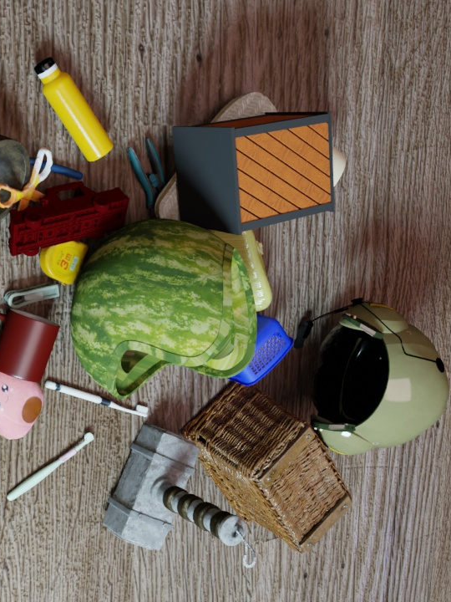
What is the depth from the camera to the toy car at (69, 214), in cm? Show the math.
Opposite edges: (8, 230), (128, 198)
True size across the line of sight ≈ 16.8 cm
Size in the image = √((128 − 8)² + (230 − 198)²) = 124 px
Focal length ≈ 770 px
Distance = focal length × true size ÷ size in the image = 770 × 16.8 ÷ 124 = 104.3 cm
